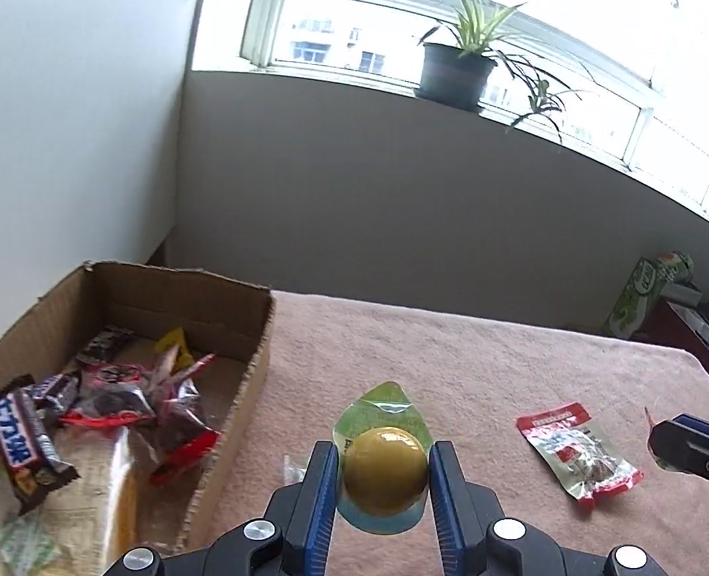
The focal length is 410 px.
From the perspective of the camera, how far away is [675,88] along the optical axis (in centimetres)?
128.9

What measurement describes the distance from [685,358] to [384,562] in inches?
21.46

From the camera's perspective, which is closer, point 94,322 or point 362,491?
point 362,491

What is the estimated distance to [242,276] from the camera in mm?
849

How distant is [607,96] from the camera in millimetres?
1371

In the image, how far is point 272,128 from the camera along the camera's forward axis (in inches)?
27.72

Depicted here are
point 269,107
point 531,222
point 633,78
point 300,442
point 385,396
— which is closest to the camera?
point 385,396

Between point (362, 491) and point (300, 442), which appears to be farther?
point (300, 442)

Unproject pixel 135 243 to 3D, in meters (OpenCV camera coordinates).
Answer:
(-0.352, -0.081, 0.584)

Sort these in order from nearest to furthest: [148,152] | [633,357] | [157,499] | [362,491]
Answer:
[362,491] → [157,499] → [633,357] → [148,152]

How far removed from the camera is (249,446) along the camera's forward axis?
23.4 cm

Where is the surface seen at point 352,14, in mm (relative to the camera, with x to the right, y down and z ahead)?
(-28, -999, 1230)

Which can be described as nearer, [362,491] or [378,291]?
[362,491]

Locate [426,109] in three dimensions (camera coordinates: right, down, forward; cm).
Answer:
(12.8, -33.9, 70.3)

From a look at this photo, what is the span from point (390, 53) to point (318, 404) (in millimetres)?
1417

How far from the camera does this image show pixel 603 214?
2.695 feet

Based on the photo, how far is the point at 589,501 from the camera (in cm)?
22.0

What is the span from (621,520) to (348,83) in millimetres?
741

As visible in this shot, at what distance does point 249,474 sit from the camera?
0.21 m

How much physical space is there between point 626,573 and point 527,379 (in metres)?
0.32

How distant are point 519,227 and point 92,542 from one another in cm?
88.9

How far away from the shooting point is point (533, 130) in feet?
2.55

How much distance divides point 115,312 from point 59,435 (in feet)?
0.48
